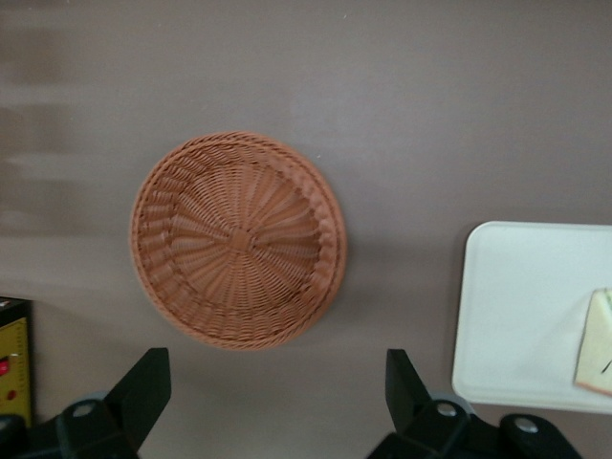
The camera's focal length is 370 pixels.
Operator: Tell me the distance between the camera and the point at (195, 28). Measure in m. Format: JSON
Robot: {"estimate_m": 0.500}
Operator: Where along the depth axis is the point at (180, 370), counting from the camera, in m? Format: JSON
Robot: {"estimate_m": 0.586}
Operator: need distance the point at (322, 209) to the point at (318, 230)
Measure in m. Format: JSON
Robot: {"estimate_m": 0.035}
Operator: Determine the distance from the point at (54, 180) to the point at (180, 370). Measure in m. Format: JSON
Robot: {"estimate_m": 0.349}
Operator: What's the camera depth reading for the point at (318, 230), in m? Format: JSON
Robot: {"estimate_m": 0.506}
